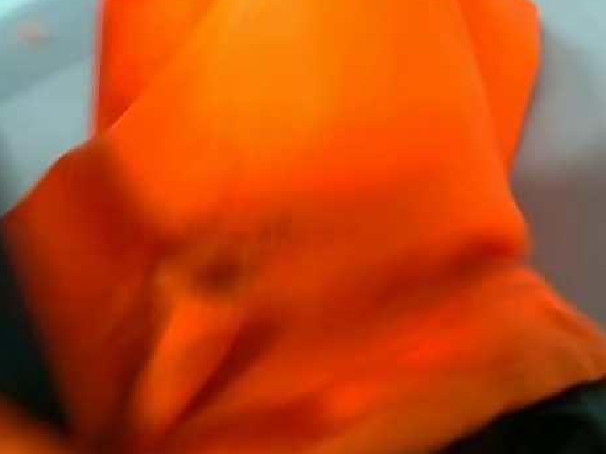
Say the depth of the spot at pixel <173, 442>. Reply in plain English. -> By my estimate, the spot at pixel <173, 442> is 6.2cm from the camera.
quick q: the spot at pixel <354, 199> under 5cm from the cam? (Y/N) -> N.
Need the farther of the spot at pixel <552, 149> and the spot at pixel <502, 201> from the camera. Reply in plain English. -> Of the spot at pixel <552, 149> and the spot at pixel <502, 201>, the one sitting further away is the spot at pixel <552, 149>.
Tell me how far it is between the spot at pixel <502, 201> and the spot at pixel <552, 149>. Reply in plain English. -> Going straight from the spot at pixel <502, 201> to the spot at pixel <552, 149> covers 8.5cm.
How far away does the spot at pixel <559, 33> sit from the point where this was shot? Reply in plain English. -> From the lens, the spot at pixel <559, 33> is about 16.8cm away.
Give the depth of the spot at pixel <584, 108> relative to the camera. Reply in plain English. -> The spot at pixel <584, 108> lies at roughly 15.3cm from the camera.
